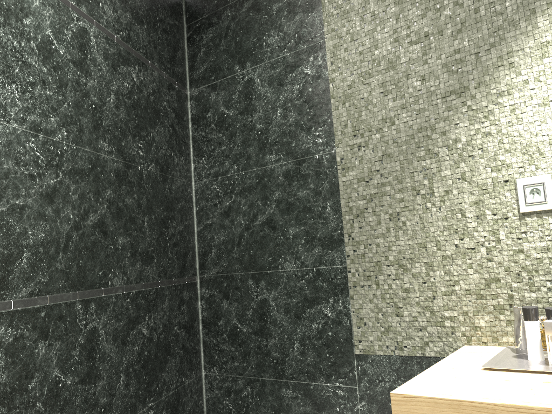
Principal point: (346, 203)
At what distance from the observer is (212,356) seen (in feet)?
8.73

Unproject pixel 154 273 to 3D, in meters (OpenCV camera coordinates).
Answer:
(-0.93, 0.34, 2.28)

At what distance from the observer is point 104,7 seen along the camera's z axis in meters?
2.08

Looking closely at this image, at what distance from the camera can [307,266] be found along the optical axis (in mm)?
2323

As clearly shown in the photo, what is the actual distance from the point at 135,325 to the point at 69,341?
0.41 meters

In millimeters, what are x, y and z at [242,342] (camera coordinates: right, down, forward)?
(-560, 749, 2538)

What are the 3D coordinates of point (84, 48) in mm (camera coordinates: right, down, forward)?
(-1059, -627, 1907)

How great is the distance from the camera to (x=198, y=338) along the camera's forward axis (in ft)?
8.81

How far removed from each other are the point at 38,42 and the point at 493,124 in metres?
1.69

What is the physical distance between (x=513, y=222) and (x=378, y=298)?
68cm

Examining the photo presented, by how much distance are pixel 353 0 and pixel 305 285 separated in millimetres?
1394

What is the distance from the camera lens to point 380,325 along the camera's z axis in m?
2.09

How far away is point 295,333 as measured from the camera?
2.34 metres

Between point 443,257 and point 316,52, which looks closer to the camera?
point 443,257

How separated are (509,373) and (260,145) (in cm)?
168

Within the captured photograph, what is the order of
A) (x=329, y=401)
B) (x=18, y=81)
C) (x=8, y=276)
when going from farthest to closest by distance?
(x=329, y=401) > (x=18, y=81) > (x=8, y=276)

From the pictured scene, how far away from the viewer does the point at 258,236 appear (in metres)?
2.51

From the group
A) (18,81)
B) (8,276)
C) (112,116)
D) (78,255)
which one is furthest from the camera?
(112,116)

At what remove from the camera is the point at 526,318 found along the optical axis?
1.56 m

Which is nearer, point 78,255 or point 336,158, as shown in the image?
point 78,255

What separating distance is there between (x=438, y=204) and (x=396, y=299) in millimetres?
458

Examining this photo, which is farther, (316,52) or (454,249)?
(316,52)

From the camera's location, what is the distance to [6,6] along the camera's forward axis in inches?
59.9
